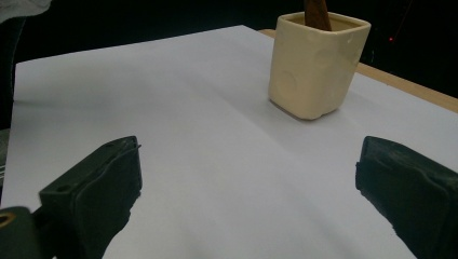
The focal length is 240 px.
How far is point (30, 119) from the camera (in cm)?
29.3
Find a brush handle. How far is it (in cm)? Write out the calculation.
Position in the image: (317, 18)
Opposite edges: (305, 15), (327, 15)
Size in the image = 327 - 305 = 22 px
Actual size ~ 2.3 cm
Depth = focal length * actual size / size in the image = 240 * 2.3 / 22 = 25.1 cm
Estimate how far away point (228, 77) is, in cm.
39.1
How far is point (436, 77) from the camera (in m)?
1.27
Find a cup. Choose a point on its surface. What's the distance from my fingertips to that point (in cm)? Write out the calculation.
Where the fingertips would meet: at (247, 143), depth ~ 11.2 cm
Cup: at (317, 54), depth ~ 23.9 cm
Ahead = object depth - fingertip depth = 23.9 - 11.2 = 12.7 cm
Right of the fingertips ~ 8.1 cm
Down from the fingertips ~ -8.3 cm
Straight-line distance = sqrt(ahead**2 + right**2 + down**2) = sqrt(12.7**2 + 8.1**2 + (-8.3)**2) = 17.2 cm
